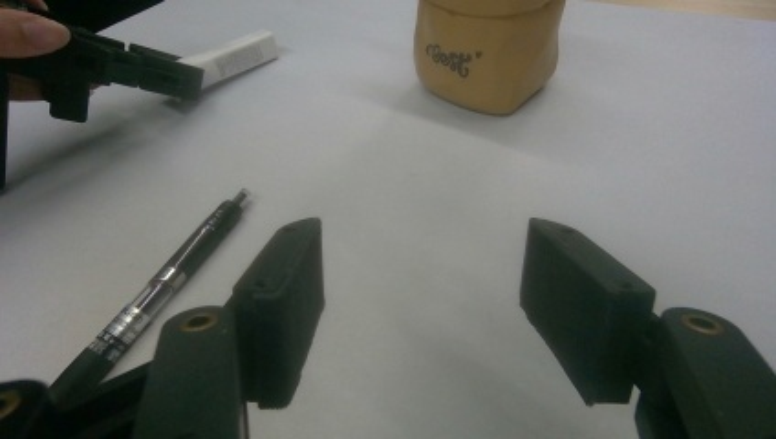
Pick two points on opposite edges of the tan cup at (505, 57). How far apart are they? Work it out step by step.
True span ≈ 8.2 cm
Endpoints: (414, 57), (557, 57)
Span in pixels = 557 − 414 = 143 px
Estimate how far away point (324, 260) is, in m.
0.182
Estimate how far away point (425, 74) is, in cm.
24.5
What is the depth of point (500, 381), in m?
0.137
